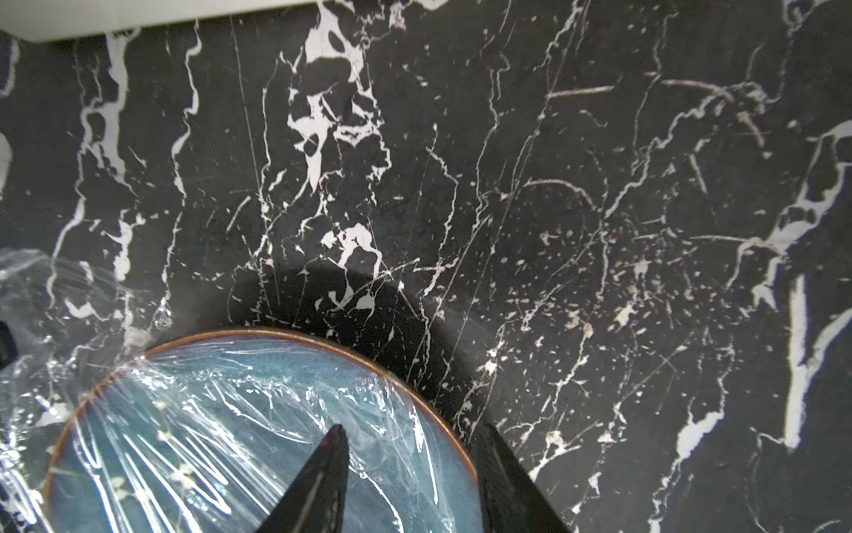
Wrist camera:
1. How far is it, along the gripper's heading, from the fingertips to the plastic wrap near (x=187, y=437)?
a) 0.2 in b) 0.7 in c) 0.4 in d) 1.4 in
d
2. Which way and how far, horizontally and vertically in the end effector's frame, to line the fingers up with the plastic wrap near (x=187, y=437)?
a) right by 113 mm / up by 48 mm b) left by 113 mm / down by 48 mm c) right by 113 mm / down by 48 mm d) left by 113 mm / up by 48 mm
b
